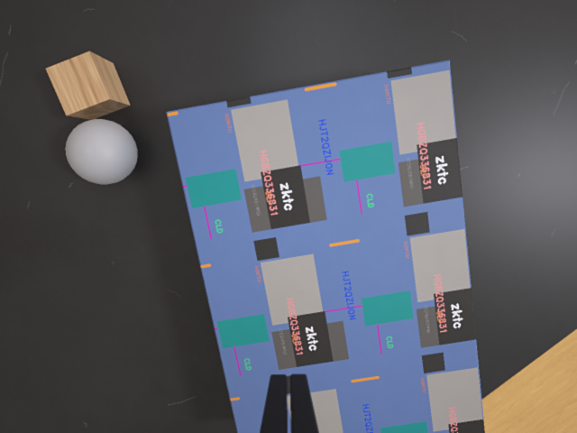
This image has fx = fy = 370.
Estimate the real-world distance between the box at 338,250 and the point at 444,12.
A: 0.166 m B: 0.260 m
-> A
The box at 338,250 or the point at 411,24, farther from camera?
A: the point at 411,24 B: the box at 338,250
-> A
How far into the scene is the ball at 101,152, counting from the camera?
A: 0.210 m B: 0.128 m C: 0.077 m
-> A
